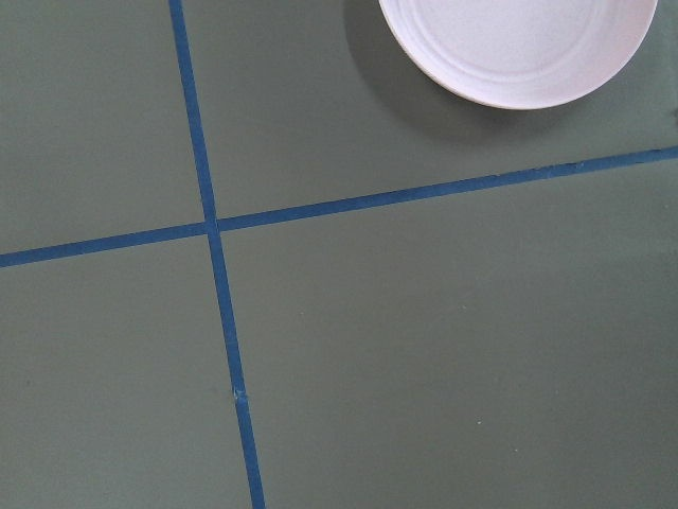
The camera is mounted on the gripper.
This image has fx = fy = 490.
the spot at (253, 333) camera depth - 0.39 m
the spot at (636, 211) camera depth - 0.41 m
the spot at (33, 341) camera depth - 0.38 m
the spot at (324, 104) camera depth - 0.39 m
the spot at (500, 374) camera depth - 0.40 m
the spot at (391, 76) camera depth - 0.40 m
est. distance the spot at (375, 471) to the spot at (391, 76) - 0.32 m
